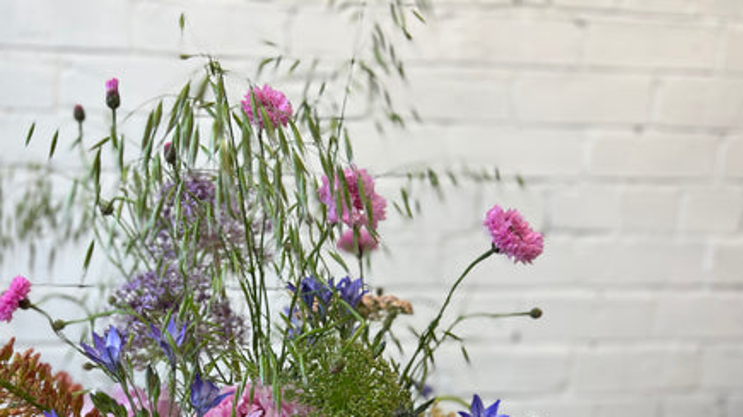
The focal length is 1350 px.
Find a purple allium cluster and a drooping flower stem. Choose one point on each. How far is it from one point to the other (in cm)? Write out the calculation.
Purple allium cluster: at (166, 305), depth: about 106.8 cm
Drooping flower stem: at (434, 323), depth: about 105.5 cm
Difference in the image plane: about 21.1 cm
Depth difference = 106.8 - 105.5 = 1.3 cm
Total distance = sqrt(difference in the image plane^2 + depth difference^2) = sqrt(21.1^2 + 1.3^2) = 21.1 cm
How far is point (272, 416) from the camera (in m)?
1.011
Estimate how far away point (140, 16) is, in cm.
150.5
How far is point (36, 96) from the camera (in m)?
1.510
